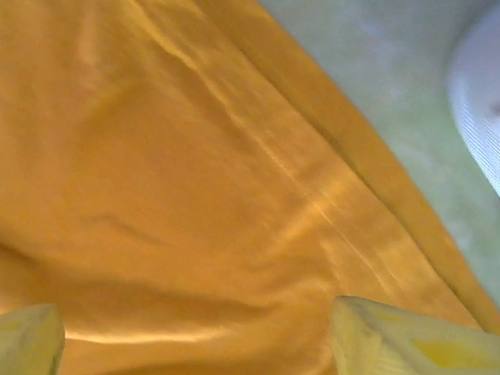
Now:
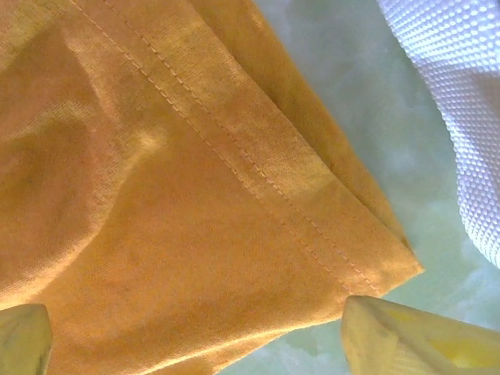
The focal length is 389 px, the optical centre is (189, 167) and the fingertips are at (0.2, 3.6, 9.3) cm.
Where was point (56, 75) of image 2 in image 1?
[310, 260]
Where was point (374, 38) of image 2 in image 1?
out of view
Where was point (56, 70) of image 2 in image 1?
[311, 257]
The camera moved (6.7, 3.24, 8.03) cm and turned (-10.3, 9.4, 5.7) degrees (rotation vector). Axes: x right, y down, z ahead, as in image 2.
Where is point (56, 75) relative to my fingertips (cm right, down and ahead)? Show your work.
Match in image 1: (310, 260)
Lens distortion: small
Corrected for the turn = (310, 260) rotated by (10.3, -9.4, -5.7) degrees = (245, 178)
Disparity in x = 245 - 56 = 189 px
Pixels from centre = 245 - 189 = 56 px
Depth = (focal length · move right - pixels from centre · move ahead) / disparity = (389 · 6.7 - 56 · 8.03) / 189 = (2606.3 - 449.68) / 189 = 2156.62 / 189 = 11.4 cm
Right of the camera = (x - centre x) · depth / focal length = (56 - 189) · 11.4 / 389 = -3.9 cm
Down from the camera = (y - centre y) · depth / focal length = (75 - 167) · 11.4 / 389 = -2.7 cm
From the fingertips = (right, down, depth) - fingertips = (-3.9, -2.7, 11.4) - (0.2, 3.6, 9.3) = (-4.1, -6.3, 2.1) cm
Would the fingertips close on that exact spot? no
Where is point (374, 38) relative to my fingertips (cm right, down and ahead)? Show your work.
Match in image 1: out of view, so can't triangulate
Estimated depth ≈ 11.0 cm
Right of the camera = (x - centre x) · depth / focal length = (374 - 189) · 11.0 / 389 = 5.2 cm
Down from the camera = (y - centre y) · depth / focal length = (38 - 167) · 11.0 / 389 = -3.6 cm
From the fingertips = (right, down, depth) - fingertips = (5.2, -3.6, 11.0) - (0.2, 3.6, 9.3) = (5.0, -7.2, 1.7) cm
Would the fingertips close on that exact spot? no
